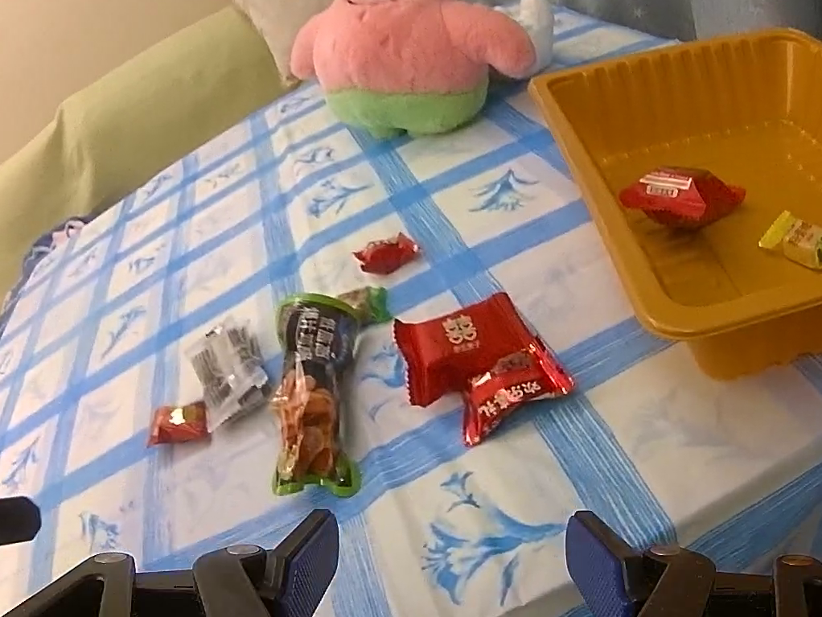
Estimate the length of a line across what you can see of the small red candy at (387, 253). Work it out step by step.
Real size ≈ 3.8 cm
Edge pixels: (361, 269), (413, 239)
Size in the image = √((413 - 361)² + (269 - 239)²) = 60 px
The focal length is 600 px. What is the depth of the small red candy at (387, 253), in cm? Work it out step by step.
Depth = focal length × real size / size in the image = 600 × 3.8 / 60 = 38.0 cm
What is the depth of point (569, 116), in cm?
37.6
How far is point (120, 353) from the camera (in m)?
0.459
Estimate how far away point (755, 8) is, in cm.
37.6
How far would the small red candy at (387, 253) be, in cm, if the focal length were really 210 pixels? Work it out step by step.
Depth = focal length × real size / size in the image = 210 × 3.8 / 60 = 13.3 cm
